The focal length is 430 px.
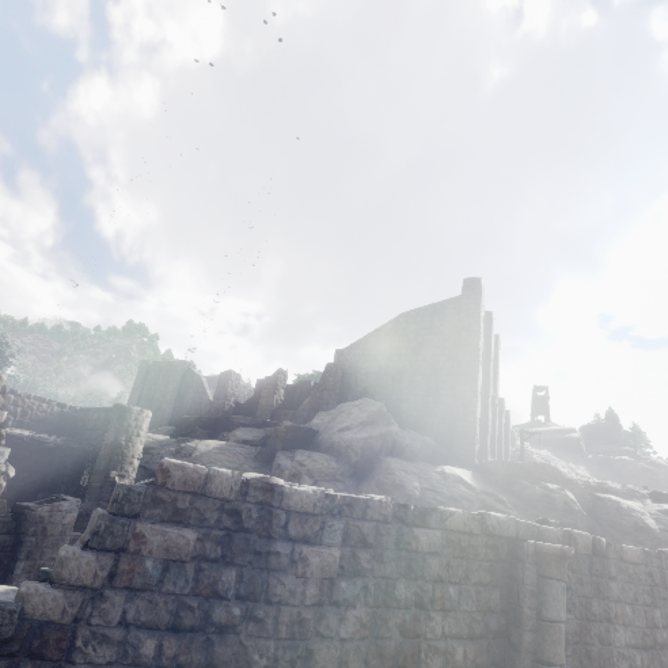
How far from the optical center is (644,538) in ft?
61.0

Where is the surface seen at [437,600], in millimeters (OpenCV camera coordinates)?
(1748, 4525, 7175)

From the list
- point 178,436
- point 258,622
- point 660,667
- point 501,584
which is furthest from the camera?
point 178,436

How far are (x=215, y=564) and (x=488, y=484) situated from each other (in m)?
18.1

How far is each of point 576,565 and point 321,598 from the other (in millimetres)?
5887

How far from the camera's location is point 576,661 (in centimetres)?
826

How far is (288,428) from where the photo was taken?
74.9ft

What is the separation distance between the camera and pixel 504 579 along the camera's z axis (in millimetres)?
7913

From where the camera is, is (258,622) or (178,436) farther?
(178,436)

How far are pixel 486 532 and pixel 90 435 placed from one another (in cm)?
2047

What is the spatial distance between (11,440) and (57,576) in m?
19.9

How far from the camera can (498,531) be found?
803 cm

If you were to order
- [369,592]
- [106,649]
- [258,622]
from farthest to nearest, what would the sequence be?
[369,592]
[258,622]
[106,649]

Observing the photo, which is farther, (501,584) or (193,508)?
(501,584)

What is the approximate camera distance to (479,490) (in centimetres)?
1931

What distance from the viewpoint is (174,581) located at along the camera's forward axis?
217 inches

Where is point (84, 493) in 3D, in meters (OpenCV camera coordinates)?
(-11.76, 7.65, 20.22)

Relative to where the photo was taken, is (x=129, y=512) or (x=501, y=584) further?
(x=501, y=584)

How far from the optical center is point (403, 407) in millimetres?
28573

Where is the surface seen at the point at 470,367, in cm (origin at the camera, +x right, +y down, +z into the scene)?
(865, 227, 2753)

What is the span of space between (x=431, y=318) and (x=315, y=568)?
25.4 metres

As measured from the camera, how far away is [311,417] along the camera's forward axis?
31.1 meters

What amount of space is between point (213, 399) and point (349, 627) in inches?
1206
